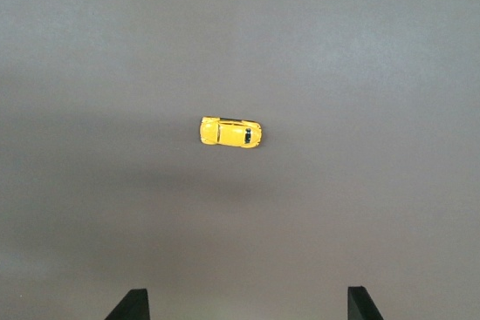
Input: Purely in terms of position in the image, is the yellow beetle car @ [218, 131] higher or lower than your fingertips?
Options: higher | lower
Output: higher
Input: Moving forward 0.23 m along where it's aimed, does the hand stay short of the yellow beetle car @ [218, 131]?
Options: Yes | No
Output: Yes
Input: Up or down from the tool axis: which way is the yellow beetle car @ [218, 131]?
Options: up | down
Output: up
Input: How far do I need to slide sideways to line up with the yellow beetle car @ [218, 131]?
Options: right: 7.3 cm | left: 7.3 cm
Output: left: 7.3 cm
